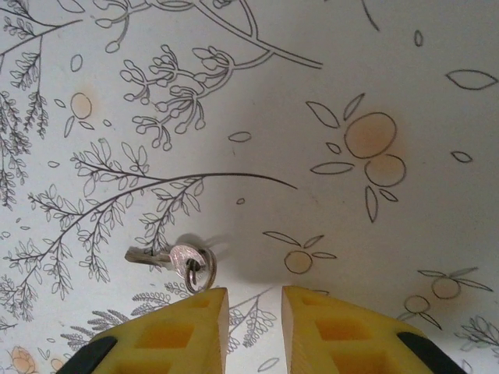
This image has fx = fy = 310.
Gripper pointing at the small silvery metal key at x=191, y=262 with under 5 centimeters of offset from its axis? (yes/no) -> yes
